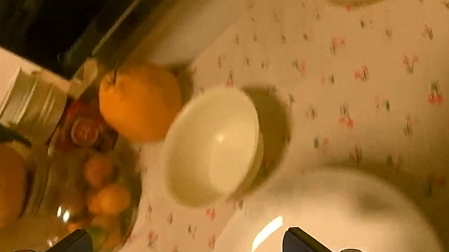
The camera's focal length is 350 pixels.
1. Looking through the camera, how would the white plate at pixel x=343, y=207 have to move, left/right, up/down and forward/back, to end up at the orange at pixel x=138, y=99? Report lengths in inches.
Left by 6.2 inches, up by 3.7 inches and forward by 6.4 inches
2. Does the orange at pixel x=138, y=99 span more than 7.9 inches in width? Write 1 for yes and 0 for no.
0
